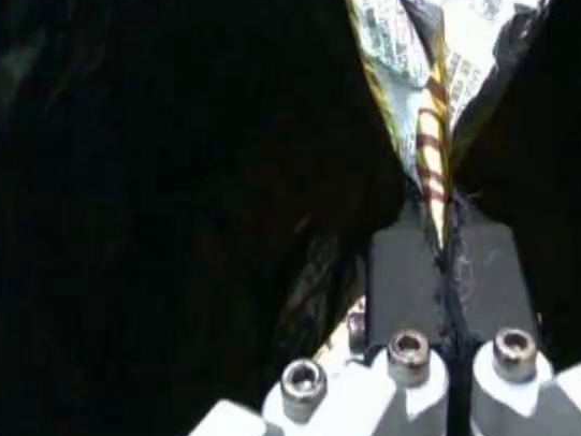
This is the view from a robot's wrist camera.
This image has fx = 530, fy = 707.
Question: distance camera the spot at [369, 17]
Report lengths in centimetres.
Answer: about 12.8 centimetres

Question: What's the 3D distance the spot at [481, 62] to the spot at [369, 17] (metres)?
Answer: about 0.030 metres

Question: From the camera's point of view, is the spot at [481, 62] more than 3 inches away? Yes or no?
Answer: yes

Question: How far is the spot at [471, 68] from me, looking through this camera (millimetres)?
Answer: about 129 millimetres

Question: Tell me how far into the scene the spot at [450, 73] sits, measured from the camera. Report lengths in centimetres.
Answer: about 12.8 centimetres

